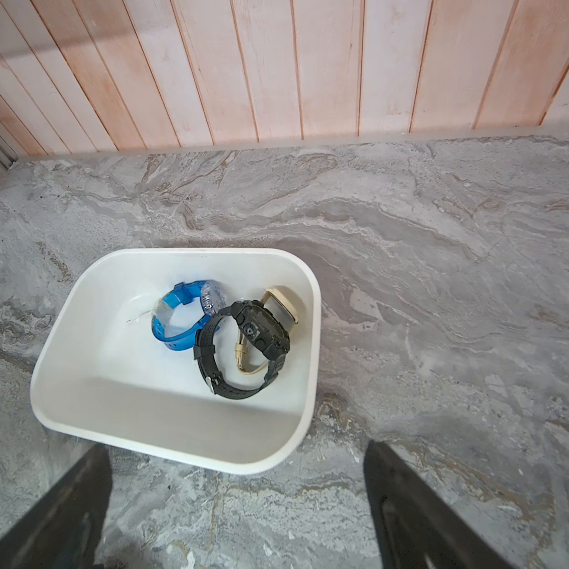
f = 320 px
Please check if the fingers are aligned to the blue watch seen at (x=185, y=293) within 5cm. Answer: No
How far forward until the jaws are level with the blue watch seen at (x=185, y=293)? Give it in centimeters. Digits only. Answer: 23.6
What's the lateral misalignment of the black watch seen at (x=264, y=333) relative to the jaws? Give it in centimeters. Digits only. Use signs: + is right. Answer: 1.6
By how much should the gripper move forward to bring its tips level with the black watch seen at (x=264, y=333)? Give it in centimeters. Digits only. Answer: 14.3
